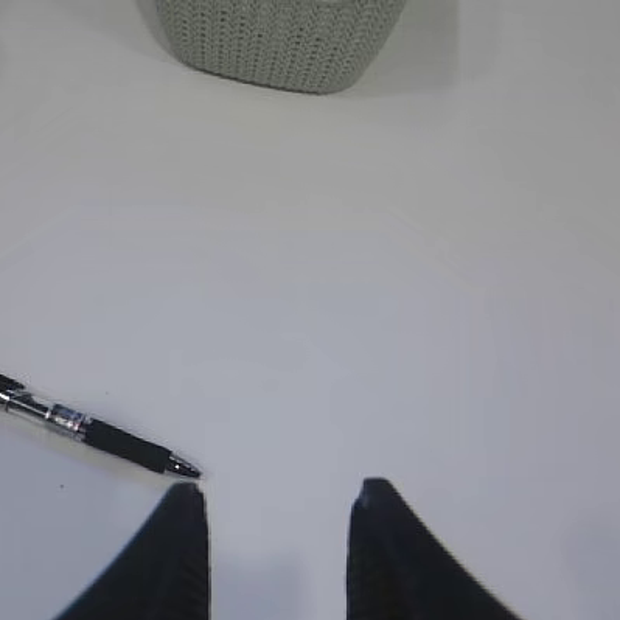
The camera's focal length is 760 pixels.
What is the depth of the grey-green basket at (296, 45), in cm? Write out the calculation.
Physical span ≈ 12.0 cm
Opposite edges: (173, 46), (381, 46)
Apparent span = 381 − 173 = 208 px
Distance = focal length × physical span ÷ apparent span = 760 × 12.0 ÷ 208 = 43.8 cm
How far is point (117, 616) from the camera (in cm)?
8.0
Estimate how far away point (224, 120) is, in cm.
44.5
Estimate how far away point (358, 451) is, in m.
0.36
